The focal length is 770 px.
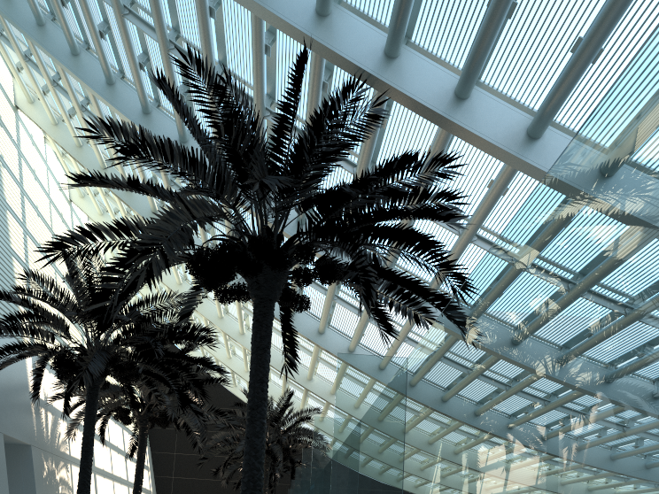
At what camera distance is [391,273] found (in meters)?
9.19

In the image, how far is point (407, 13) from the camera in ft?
29.8

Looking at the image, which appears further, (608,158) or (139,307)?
(139,307)

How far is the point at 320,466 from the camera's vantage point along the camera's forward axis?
7944mm

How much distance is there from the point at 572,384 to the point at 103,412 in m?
17.0

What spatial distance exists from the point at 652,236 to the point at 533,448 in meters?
0.97

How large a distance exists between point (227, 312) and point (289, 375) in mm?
3291

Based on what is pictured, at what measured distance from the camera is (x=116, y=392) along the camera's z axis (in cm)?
1864

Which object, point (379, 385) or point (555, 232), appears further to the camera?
point (379, 385)

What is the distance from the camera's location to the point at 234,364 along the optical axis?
108 ft

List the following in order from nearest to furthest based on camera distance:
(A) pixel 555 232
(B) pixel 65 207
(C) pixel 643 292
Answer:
(C) pixel 643 292 → (A) pixel 555 232 → (B) pixel 65 207

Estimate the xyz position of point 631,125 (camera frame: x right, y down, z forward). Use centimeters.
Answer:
(82, -32, 225)

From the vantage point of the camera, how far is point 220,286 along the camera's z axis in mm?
9094

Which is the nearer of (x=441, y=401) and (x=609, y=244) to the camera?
(x=609, y=244)

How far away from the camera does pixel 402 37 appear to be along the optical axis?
946 cm

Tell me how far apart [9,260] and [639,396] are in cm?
1894

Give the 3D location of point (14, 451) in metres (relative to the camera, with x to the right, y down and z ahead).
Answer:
(-7.40, 4.71, 17.29)

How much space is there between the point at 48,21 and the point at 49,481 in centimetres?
1038

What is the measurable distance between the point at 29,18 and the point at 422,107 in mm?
10521

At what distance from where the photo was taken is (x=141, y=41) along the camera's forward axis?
14650 mm

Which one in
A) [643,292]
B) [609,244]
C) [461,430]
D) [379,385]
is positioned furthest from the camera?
[379,385]

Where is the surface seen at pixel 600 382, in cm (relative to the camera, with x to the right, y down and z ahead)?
(77, 38, 220)

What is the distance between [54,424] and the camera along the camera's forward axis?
19883 mm
